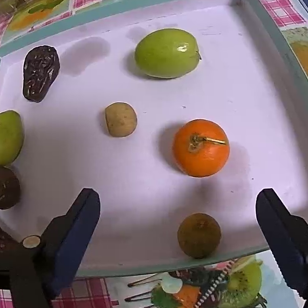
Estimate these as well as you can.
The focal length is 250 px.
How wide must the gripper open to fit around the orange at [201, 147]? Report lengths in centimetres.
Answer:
~3.5 cm
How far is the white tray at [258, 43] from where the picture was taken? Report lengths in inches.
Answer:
~8.2 in
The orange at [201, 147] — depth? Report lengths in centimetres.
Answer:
~14.0 cm
